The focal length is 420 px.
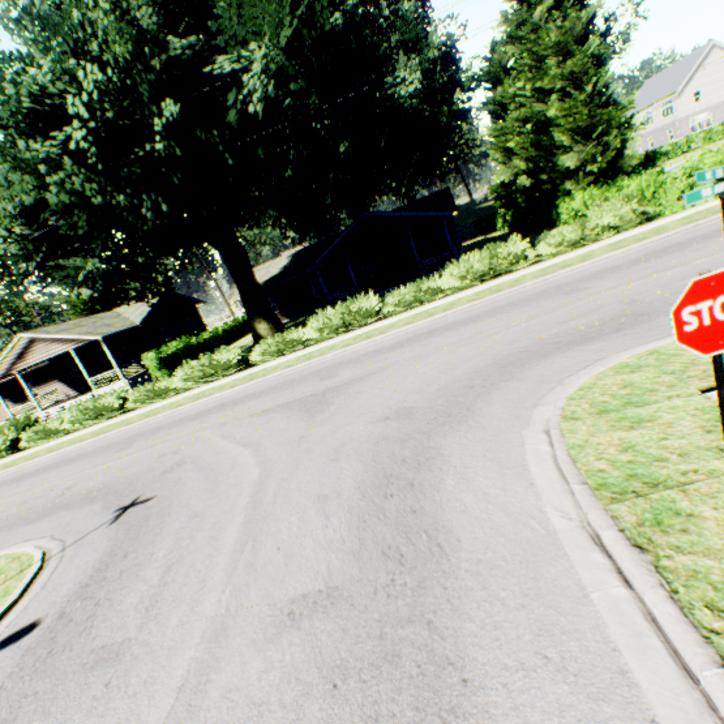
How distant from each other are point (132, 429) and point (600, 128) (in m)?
31.2

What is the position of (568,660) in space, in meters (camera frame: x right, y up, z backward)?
(1.54, -2.24, -3.03)

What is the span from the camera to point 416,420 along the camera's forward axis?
7962 millimetres

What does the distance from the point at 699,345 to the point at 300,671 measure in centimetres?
418

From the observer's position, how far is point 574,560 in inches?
151

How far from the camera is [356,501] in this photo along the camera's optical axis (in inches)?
240

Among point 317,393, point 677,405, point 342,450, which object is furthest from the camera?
point 317,393

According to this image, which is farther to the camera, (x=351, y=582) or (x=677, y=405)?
(x=677, y=405)

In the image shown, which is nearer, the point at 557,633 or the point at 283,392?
the point at 557,633

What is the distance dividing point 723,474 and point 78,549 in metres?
10.3

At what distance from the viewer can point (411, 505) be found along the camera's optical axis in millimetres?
5531

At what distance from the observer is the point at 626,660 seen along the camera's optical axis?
114 inches

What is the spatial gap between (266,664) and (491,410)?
501 cm

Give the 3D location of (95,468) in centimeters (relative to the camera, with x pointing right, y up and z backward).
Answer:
(-880, -356, -1379)

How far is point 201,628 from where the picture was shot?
4.81 metres

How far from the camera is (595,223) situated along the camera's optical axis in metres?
18.2

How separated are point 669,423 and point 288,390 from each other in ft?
36.0

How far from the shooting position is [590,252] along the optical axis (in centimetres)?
1658

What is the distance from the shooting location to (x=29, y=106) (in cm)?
1453

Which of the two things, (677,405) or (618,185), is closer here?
(677,405)

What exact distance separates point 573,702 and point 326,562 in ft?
9.77

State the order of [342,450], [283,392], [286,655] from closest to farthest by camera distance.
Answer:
[286,655]
[342,450]
[283,392]

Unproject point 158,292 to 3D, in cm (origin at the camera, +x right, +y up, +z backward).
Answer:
(-1182, 397, -2455)
